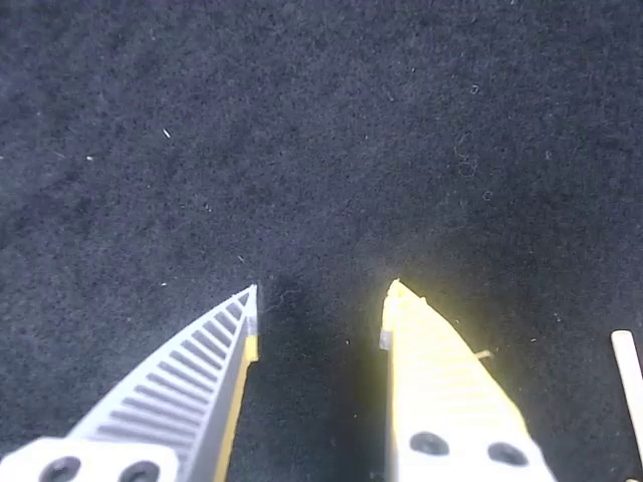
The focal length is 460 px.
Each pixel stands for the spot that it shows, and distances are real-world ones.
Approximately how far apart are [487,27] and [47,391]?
0.17 metres

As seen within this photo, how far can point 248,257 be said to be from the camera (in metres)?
0.13

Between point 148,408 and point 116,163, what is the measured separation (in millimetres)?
74

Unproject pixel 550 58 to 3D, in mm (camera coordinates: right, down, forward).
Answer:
(73, -54, 140)

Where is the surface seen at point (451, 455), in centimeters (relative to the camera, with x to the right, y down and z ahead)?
(2.2, 3.4, 7.1)

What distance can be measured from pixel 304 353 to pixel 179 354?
4.8 centimetres

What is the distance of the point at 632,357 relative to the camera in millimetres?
146

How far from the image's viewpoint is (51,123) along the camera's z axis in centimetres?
12.7

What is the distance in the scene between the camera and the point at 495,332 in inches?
5.55

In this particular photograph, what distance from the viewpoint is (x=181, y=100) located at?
130mm

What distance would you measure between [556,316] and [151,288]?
0.12 metres

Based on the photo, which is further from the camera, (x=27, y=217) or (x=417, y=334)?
(x=27, y=217)

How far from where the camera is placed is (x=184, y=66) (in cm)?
13.0

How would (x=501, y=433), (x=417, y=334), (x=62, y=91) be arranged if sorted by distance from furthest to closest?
(x=62, y=91) → (x=417, y=334) → (x=501, y=433)

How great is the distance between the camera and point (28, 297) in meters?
0.13

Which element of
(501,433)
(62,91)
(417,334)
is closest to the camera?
(501,433)

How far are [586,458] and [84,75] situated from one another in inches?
7.50

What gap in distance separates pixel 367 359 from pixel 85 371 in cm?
8.1

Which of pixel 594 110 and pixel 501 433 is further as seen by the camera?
pixel 594 110

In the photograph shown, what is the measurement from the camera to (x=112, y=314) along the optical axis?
0.13m

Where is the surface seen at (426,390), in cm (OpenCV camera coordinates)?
(2.2, 2.9, 8.6)

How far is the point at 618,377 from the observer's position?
146 millimetres
